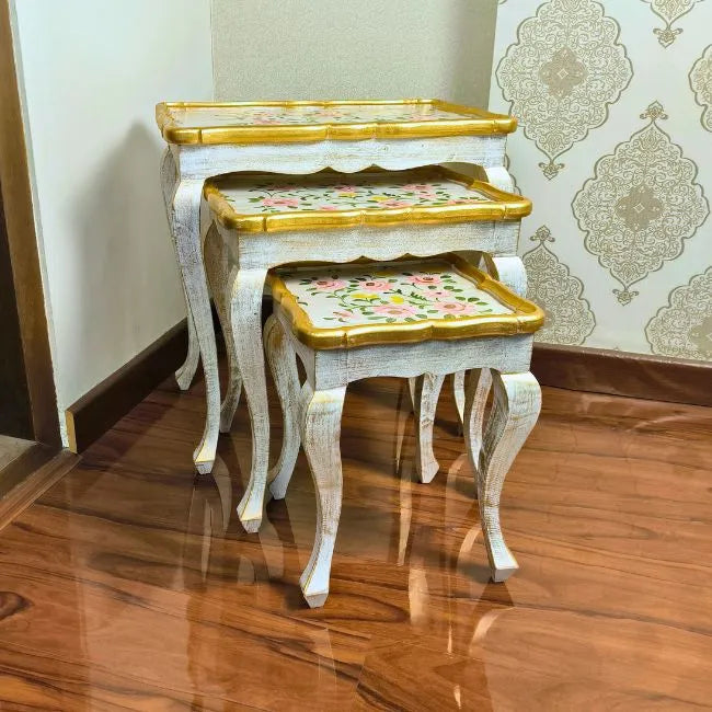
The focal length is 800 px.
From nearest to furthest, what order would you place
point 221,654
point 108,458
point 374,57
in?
point 221,654, point 108,458, point 374,57

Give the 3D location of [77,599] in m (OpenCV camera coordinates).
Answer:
(-0.38, 0.33, 1.09)

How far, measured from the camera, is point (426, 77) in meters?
1.71

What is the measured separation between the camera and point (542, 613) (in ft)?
3.56

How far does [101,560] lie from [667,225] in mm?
1207

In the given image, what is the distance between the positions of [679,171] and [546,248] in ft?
0.95

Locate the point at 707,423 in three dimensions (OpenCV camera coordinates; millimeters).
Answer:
(709, 136, 1615)

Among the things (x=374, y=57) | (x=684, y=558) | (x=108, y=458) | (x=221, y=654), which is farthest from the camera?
(x=374, y=57)

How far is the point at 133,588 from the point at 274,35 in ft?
4.02

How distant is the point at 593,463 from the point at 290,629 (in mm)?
684

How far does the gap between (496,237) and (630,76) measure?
0.56 metres

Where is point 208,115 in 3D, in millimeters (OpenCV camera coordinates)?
(-252, -411, 1366)

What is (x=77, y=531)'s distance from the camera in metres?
1.24

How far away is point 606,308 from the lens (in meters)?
1.67

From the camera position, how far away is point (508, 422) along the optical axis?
1063mm

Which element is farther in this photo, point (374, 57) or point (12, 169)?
point (374, 57)

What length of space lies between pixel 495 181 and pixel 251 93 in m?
0.78

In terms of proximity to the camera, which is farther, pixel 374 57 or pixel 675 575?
pixel 374 57

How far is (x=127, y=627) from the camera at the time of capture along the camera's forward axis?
3.43ft

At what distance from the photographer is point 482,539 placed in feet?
4.08

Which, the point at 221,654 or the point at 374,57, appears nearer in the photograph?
the point at 221,654

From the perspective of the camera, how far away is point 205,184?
1.25 m

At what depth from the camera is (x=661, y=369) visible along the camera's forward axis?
168 cm
